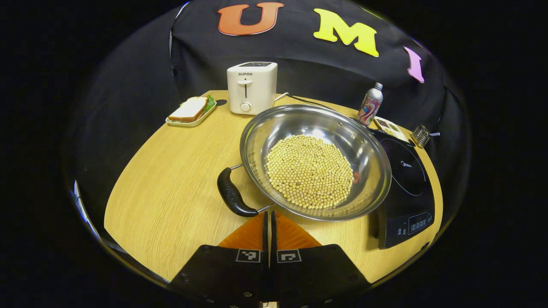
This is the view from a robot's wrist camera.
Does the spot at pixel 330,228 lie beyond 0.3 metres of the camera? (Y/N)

N

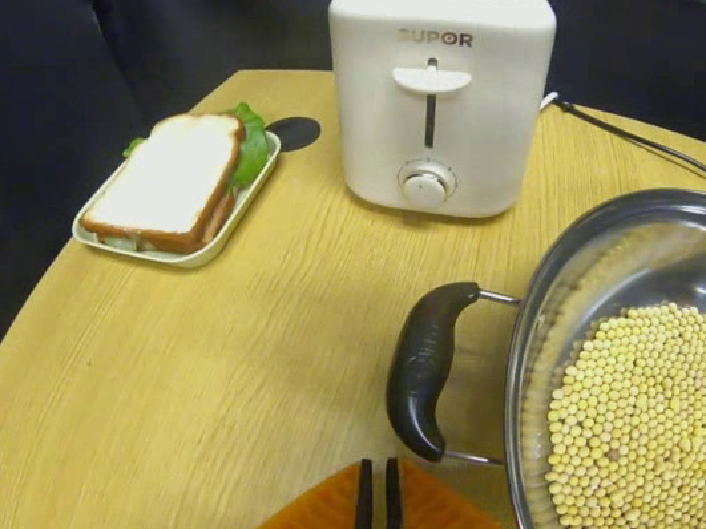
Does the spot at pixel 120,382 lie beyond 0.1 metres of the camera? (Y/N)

Y

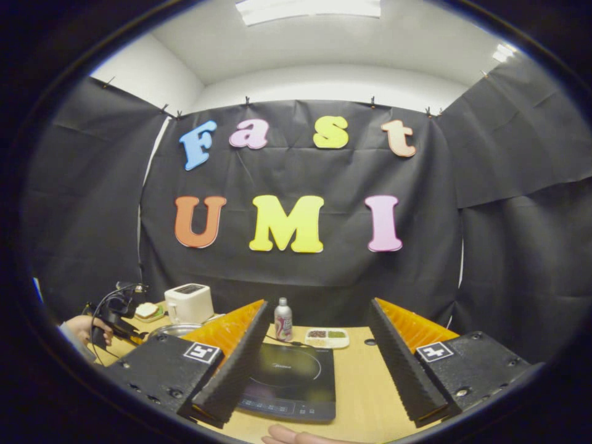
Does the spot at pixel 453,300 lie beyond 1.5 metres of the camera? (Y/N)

N

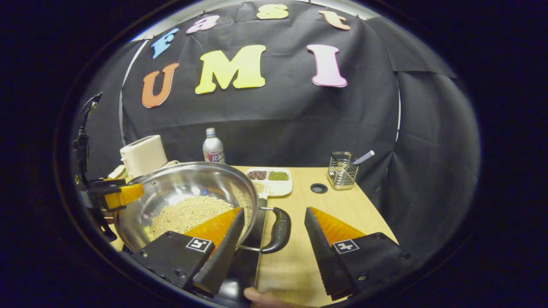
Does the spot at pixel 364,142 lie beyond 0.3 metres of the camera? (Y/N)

Y

